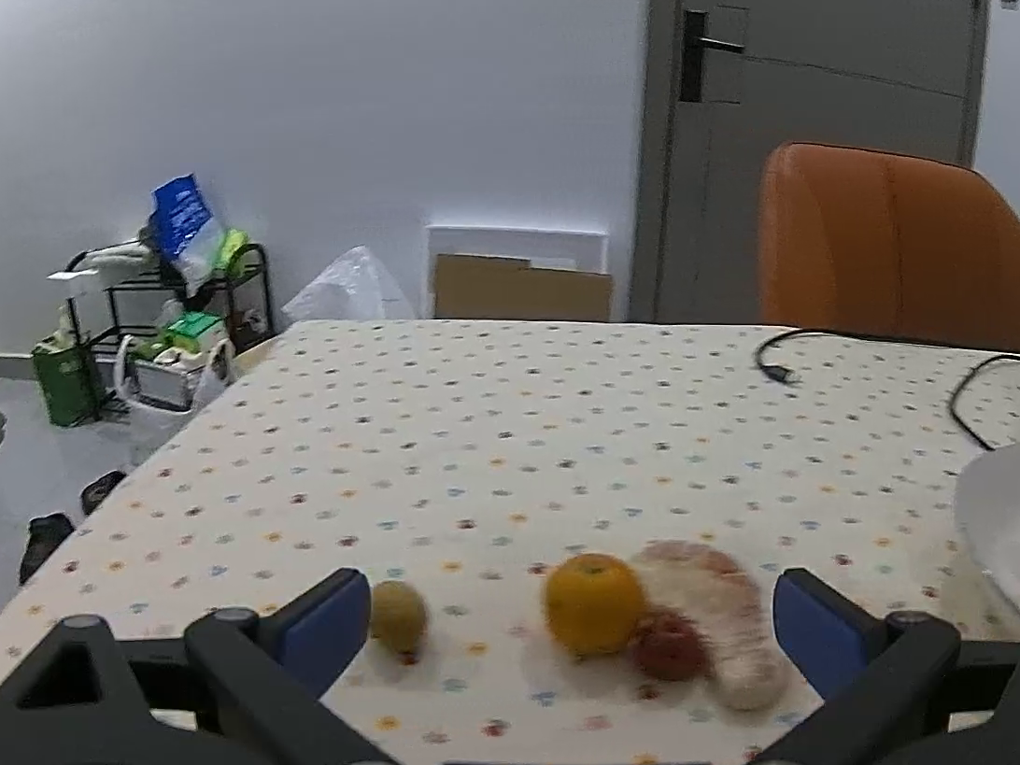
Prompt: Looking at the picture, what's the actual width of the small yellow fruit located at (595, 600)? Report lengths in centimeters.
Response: 3.7

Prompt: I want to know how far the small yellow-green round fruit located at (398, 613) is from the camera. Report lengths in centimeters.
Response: 23.9

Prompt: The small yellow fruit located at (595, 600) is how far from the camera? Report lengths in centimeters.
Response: 24.2

